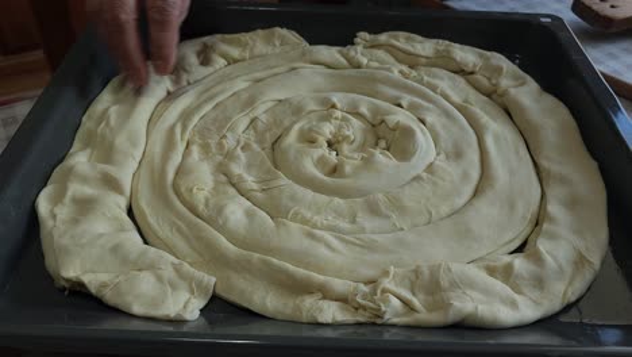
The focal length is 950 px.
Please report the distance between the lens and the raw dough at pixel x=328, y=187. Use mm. ~646 millimeters
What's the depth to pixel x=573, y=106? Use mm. ~730 millimeters
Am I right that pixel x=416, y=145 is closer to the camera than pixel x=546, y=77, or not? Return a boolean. true
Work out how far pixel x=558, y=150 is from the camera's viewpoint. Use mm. ~686 millimeters
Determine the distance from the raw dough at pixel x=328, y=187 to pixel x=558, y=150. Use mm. ~174 millimeters
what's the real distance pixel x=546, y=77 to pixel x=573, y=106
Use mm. ~59 millimeters
